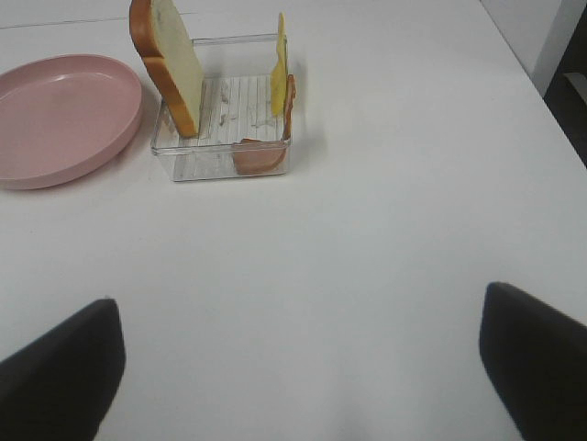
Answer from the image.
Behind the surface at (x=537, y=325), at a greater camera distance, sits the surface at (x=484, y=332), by 2 centimeters.
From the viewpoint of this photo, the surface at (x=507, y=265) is 38 centimeters away.
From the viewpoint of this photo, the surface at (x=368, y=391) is 32 centimeters away.
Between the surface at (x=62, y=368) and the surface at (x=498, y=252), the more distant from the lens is the surface at (x=498, y=252).
